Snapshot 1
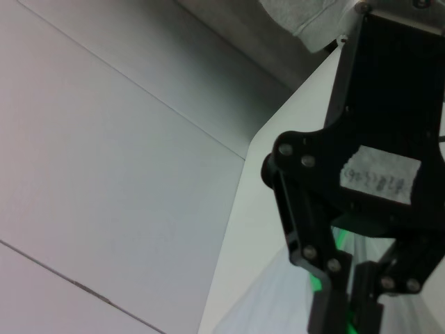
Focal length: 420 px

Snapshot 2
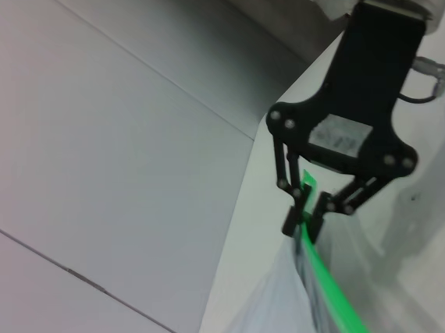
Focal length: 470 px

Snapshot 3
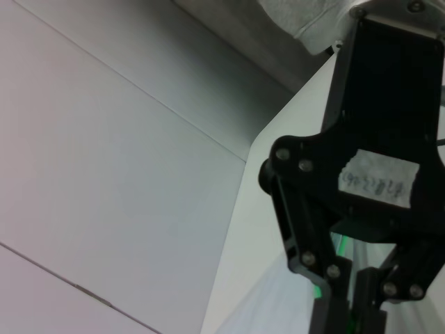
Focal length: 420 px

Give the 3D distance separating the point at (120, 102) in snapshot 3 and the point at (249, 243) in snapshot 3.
12.6 inches

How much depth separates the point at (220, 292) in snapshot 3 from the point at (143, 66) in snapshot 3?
9.0 inches

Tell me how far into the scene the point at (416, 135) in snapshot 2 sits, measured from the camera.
14.3 inches

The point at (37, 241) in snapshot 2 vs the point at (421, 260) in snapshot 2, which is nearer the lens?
The point at (421, 260) in snapshot 2

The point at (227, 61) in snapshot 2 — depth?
33.9 inches

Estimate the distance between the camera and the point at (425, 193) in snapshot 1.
5.6 inches

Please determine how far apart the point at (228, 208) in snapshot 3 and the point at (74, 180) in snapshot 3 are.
9.8 inches

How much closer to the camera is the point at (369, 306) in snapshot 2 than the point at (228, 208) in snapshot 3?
15.3 inches

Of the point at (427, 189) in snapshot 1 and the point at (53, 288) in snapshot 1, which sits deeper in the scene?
The point at (53, 288) in snapshot 1

